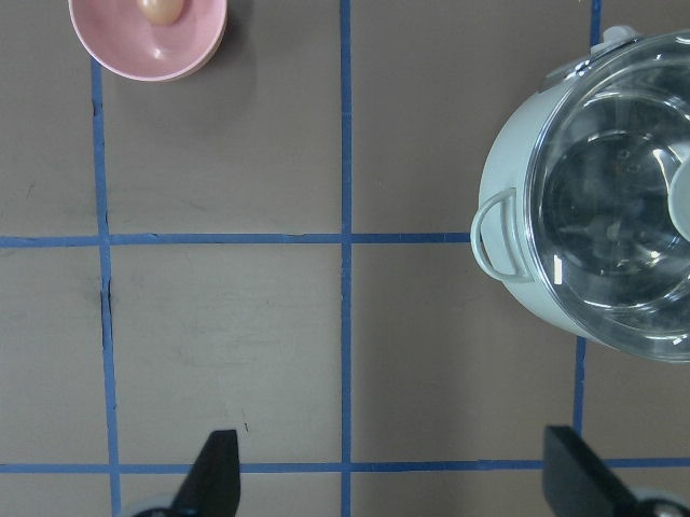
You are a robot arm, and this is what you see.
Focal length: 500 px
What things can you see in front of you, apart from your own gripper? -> Pink bowl with a rounded object, lidded white cooker, blue tape grid
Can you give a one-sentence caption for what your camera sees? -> A robot gripper hovers over a surface marked with a blue tape grid, with a small bowl and a lidded cooker nearby.
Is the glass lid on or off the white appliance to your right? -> On
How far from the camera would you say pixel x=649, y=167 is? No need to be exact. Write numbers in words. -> Forty-six centimetres
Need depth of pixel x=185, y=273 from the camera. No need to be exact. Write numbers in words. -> Fifty centimetres
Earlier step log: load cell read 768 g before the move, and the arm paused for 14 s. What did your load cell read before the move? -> The load cell read 768 g before the move.
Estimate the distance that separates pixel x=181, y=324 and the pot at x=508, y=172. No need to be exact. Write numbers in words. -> Thirty-four centimetres
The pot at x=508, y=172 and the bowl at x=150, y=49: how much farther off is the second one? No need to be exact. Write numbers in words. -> Seven centimetres
